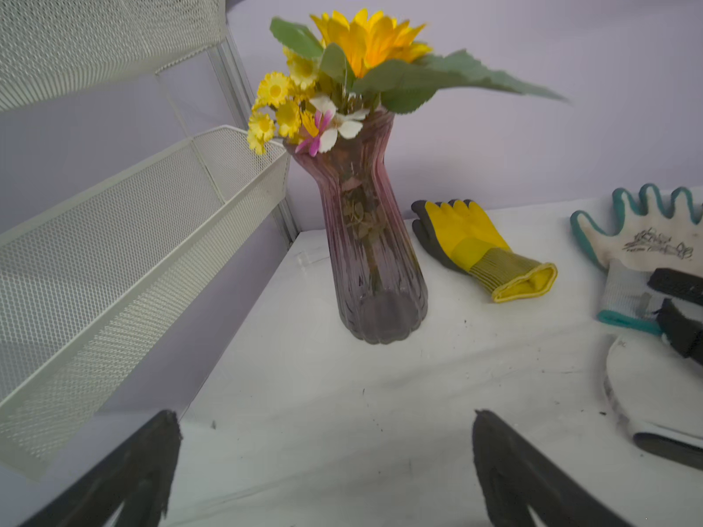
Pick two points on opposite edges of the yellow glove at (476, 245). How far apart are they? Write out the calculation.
Actual size ≈ 20.7 cm
Endpoints: (420, 201), (540, 295)
Size in pixels = √((540 − 420)² + (295 − 201)²) = 152 px
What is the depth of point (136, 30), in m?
0.254
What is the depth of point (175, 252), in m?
0.213
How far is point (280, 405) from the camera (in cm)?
31.1
